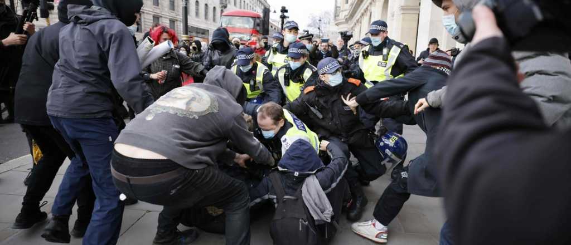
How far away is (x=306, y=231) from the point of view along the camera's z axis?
8.07ft

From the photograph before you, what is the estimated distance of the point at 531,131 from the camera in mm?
635

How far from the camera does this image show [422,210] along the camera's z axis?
3.48 meters

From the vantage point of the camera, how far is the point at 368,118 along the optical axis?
411cm

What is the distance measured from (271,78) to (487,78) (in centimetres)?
432

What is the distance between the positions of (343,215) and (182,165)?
1.87m

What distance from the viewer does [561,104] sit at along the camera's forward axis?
4.90 feet

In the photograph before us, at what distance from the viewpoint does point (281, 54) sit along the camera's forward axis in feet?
21.7

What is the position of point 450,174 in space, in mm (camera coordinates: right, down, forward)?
(325, 101, 686)

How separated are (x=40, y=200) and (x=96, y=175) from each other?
3.83 ft

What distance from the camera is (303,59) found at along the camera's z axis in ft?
16.0

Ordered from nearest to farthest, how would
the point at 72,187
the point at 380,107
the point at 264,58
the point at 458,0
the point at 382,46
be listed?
the point at 458,0
the point at 72,187
the point at 380,107
the point at 382,46
the point at 264,58

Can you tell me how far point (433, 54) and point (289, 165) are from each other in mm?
1386

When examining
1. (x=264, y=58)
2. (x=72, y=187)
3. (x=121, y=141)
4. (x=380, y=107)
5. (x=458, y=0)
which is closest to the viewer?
(x=458, y=0)

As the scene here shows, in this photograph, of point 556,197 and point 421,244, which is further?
point 421,244

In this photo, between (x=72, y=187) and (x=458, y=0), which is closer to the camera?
(x=458, y=0)

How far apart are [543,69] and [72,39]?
2759 mm

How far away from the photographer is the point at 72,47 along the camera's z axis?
7.86 ft

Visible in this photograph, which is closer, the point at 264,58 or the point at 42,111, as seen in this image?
the point at 42,111

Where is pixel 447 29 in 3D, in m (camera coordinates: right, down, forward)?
(1.09, -0.63, 2.36)

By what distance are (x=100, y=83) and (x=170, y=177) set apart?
96 cm

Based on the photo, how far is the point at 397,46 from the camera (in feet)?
17.3

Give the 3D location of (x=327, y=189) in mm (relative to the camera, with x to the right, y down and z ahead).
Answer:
(321, 507, 2656)
